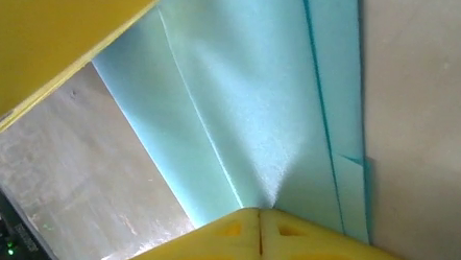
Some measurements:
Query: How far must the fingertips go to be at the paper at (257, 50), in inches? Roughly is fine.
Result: 2 in
